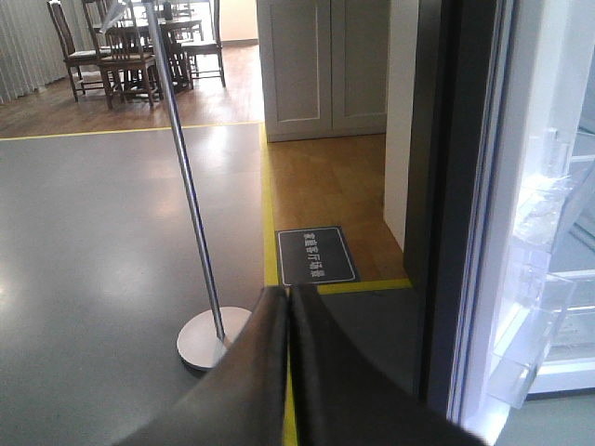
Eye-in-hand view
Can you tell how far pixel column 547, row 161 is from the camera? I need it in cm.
Approximately 76.4 cm
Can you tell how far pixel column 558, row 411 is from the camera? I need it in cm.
Approximately 113.3 cm
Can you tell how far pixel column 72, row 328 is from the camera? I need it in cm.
Approximately 160.6 cm
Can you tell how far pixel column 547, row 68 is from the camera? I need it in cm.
Approximately 65.4 cm
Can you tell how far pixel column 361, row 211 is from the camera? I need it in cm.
Approximately 219.9 cm
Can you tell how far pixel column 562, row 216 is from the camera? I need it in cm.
Approximately 55.5 cm
